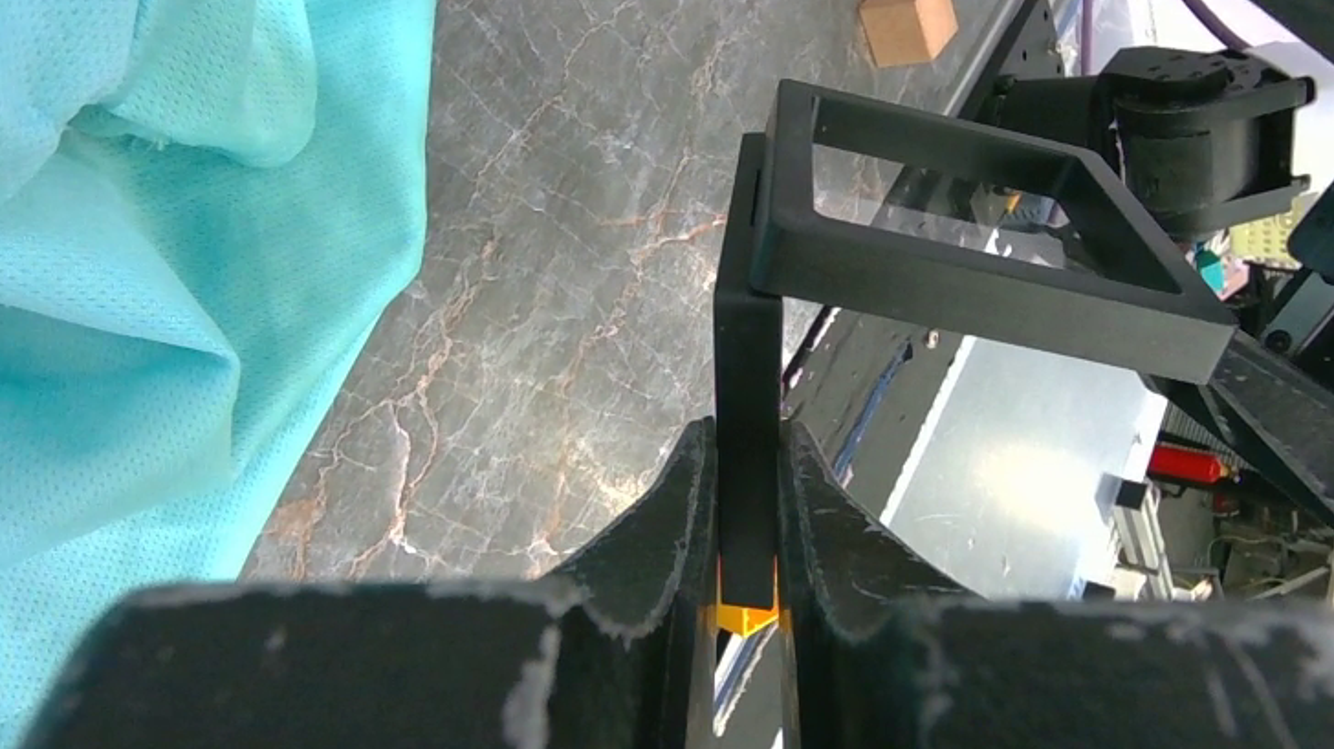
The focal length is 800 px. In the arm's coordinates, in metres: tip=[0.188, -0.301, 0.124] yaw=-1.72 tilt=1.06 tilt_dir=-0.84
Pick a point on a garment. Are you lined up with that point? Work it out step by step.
Garment: at (206, 24)
Going straight down, the gripper lands at: (445, 361)
Error right in the picture ≈ -0.065 m
Error up in the picture ≈ 0.074 m
Picture right, in the arm's axes = (cos(yaw), sin(yaw)) = (cos(-1.72), sin(-1.72)) = (-0.149, -0.989)
Picture up, in the arm's axes = (-sin(yaw), cos(yaw)) = (0.989, -0.149)
Move = error right * picture right + error up * picture up = -0.065 * (-0.149, -0.989) + 0.074 * (0.989, -0.149) = (0.083, 0.053) m
Target = tip + move = (0.188, -0.301) + (0.083, 0.053) = (0.271, -0.248) m
Length of the move = sqrt(0.083^2 + 0.053^2) = 0.098 m
Lined up (within 0.02 m)? 0.098 >= 0.02, so no
